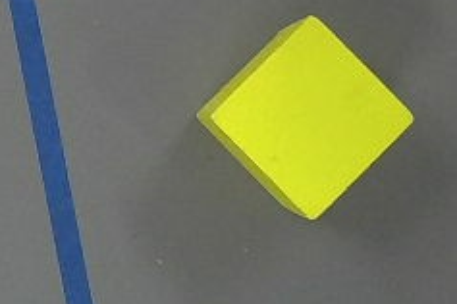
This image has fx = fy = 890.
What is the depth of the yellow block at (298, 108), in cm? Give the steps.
Real size ≈ 5.2 cm
Opposite edges: (251, 61), (361, 172)
Apparent size = √((361 − 251)² + (172 − 61)²) = 156 px
Depth = focal length × real size / apparent size = 890 × 5.2 / 156 = 29.7 cm
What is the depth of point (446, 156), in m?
0.347
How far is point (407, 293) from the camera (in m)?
0.347
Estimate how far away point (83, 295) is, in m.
0.345
